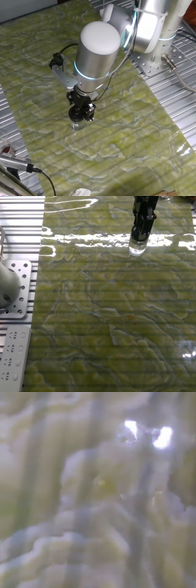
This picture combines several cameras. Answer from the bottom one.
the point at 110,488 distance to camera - 15.1 inches
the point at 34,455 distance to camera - 15.4 inches
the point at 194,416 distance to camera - 15.5 inches
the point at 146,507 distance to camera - 14.9 inches
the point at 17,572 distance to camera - 14.7 inches
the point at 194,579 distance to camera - 14.4 inches
